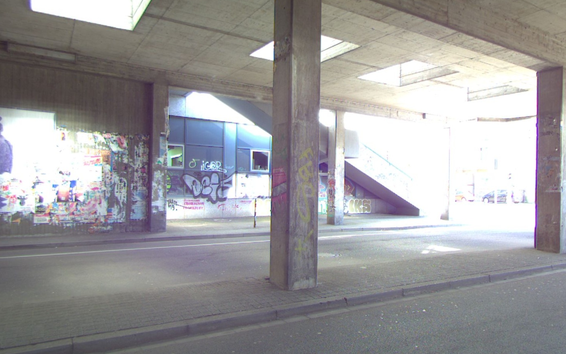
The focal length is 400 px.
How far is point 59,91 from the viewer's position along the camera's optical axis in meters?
11.2

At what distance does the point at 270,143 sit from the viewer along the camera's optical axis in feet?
18.1

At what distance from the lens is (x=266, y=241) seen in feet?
18.4

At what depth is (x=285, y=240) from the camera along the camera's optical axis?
520 centimetres

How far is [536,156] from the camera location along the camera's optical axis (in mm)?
9207

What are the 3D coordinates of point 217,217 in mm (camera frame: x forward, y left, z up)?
(16648, 2742, -1628)

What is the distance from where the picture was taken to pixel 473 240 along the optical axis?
10779mm

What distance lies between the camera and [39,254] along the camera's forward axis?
8.33 meters

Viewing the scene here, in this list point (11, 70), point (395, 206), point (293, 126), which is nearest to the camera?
point (293, 126)

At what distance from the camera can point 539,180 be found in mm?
9138

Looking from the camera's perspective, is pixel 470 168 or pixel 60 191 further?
pixel 470 168

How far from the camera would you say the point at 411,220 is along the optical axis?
57.1 ft

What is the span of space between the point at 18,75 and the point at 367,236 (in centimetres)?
1061

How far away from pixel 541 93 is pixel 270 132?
7.24 metres

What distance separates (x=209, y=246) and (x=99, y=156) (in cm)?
471

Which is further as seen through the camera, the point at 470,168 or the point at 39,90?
the point at 470,168

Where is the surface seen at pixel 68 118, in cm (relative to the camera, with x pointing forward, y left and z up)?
(1134, 605, 159)

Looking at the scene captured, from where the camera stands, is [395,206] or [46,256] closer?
[46,256]

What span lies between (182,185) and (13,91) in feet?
22.9

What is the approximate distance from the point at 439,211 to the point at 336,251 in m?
12.7

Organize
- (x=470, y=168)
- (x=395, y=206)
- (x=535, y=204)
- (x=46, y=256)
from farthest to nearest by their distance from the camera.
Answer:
(x=470, y=168), (x=395, y=206), (x=535, y=204), (x=46, y=256)

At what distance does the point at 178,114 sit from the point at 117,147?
4817 millimetres

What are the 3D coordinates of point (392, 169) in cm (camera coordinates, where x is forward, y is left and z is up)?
(2009, -557, 37)
